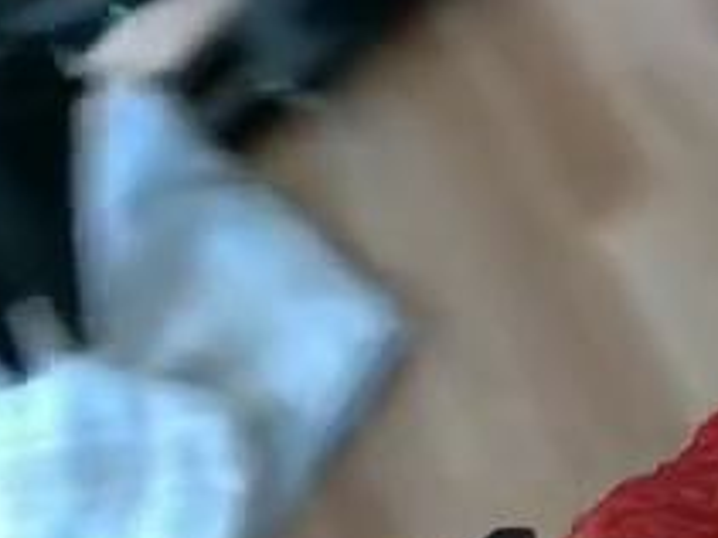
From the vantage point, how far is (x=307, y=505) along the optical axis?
490mm

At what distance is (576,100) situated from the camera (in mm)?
469

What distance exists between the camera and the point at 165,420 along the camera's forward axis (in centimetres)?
52.5

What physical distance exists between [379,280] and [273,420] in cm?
7.8

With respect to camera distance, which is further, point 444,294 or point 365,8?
point 365,8

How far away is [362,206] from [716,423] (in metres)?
0.44

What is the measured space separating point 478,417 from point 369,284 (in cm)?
9.9

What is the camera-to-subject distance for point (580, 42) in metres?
0.48

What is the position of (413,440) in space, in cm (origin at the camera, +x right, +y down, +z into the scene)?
(2.3, 7.1, 46.1)

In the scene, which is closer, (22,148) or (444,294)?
(22,148)

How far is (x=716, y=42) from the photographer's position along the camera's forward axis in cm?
42.9

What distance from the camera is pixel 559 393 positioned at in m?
0.42

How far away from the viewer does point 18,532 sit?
564 mm

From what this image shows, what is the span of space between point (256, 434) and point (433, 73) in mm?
187

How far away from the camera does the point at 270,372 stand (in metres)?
0.52

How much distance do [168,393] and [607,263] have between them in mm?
216

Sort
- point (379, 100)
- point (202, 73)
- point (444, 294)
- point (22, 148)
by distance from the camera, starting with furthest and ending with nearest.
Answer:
1. point (202, 73)
2. point (379, 100)
3. point (444, 294)
4. point (22, 148)

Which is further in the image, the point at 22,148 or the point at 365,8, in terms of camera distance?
the point at 365,8

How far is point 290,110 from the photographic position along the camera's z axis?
607 millimetres

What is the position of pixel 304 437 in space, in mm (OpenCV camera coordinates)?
(-22, 74, 495)

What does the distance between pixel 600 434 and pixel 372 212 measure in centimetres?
17.9

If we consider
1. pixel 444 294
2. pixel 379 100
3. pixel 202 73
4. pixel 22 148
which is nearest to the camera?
pixel 22 148

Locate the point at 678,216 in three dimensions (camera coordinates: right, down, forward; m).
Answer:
(0.121, -0.021, 0.410)
